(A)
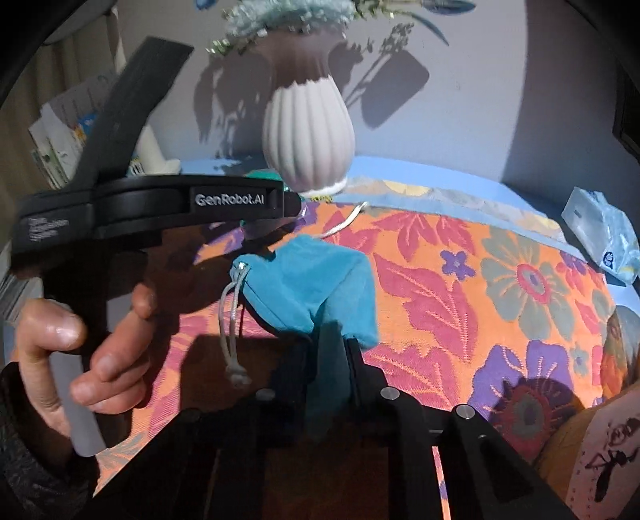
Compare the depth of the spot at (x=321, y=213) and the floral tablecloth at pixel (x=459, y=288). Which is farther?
the spot at (x=321, y=213)
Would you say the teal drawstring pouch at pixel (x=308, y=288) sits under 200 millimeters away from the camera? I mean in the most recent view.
yes
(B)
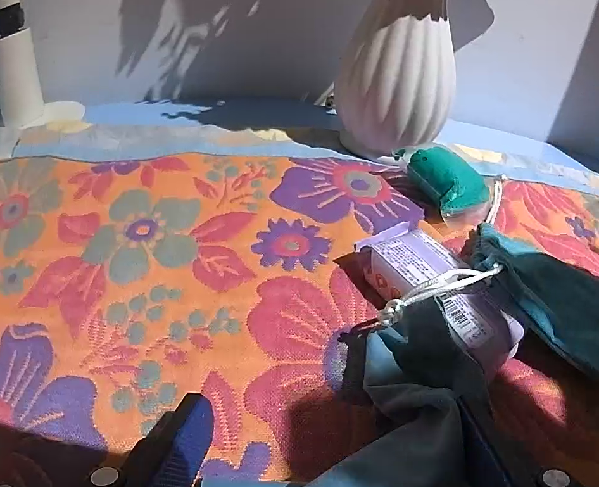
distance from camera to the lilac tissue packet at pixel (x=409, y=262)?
168 millimeters
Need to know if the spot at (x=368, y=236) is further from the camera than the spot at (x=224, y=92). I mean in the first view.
no
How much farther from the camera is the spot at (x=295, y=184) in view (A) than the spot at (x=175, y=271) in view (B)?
41 millimeters
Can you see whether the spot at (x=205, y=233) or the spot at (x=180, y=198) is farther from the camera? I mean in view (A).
the spot at (x=205, y=233)
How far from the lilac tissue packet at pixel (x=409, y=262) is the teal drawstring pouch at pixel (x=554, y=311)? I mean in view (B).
75 millimeters
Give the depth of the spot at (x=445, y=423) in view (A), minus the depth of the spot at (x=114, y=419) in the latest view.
-55 millimeters
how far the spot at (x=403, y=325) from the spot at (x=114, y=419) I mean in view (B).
115 millimeters
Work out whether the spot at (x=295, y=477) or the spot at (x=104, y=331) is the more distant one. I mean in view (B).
the spot at (x=104, y=331)
